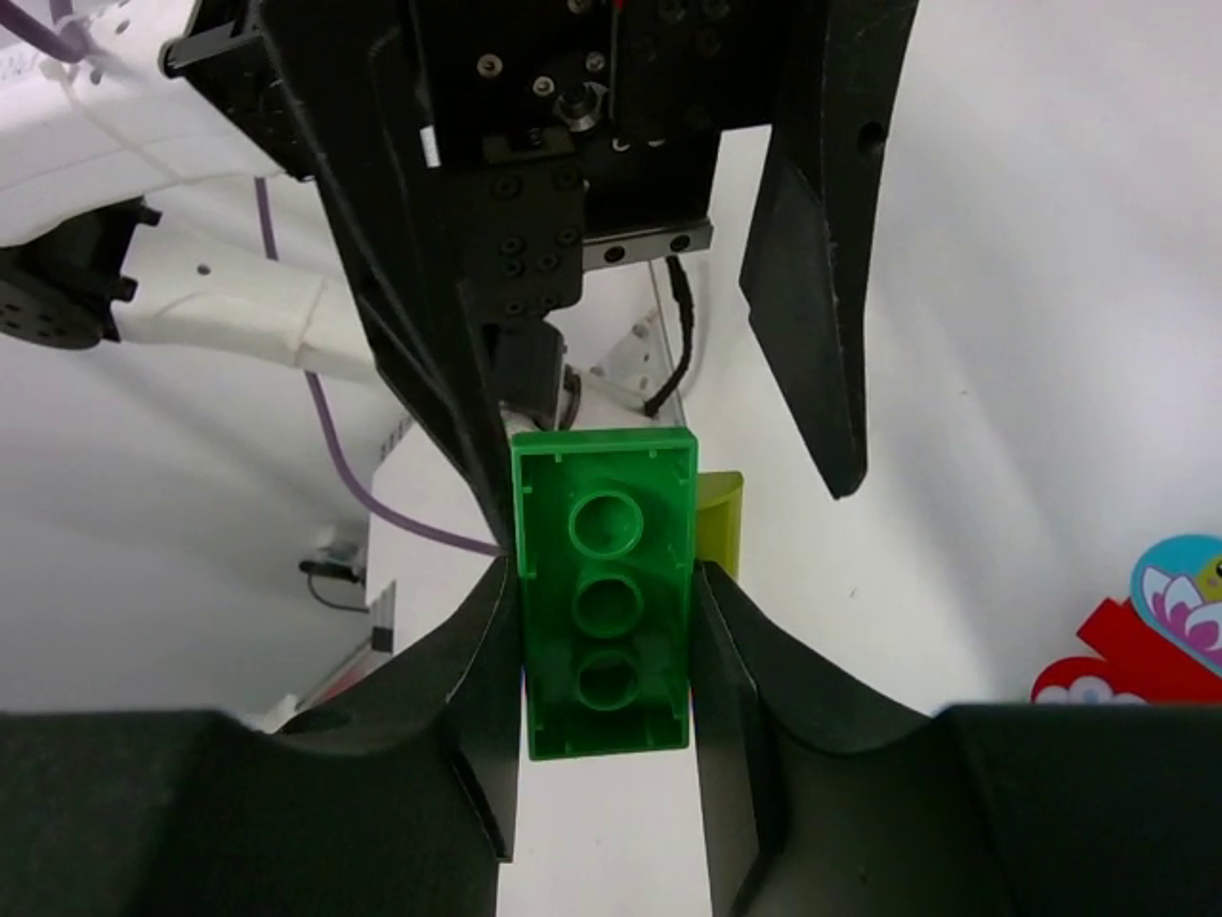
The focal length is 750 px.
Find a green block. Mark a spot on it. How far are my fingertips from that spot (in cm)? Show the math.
Where the fingertips would meet: at (610, 577), depth ≈ 14.9 cm
Green block: at (604, 497), depth ≈ 13.3 cm
Forward = object depth − fingertip depth = 13.3 − 14.9 = -1.6 cm
Right of the fingertips ≈ -0.1 cm
Down from the fingertips ≈ -1.6 cm
Total distance = √(forward² + right² + down²) = √((-1.6)² + (-0.1)² + (-1.6)²) = 2.3 cm
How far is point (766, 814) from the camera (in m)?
0.076
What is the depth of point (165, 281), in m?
0.405
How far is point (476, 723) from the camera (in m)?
0.087
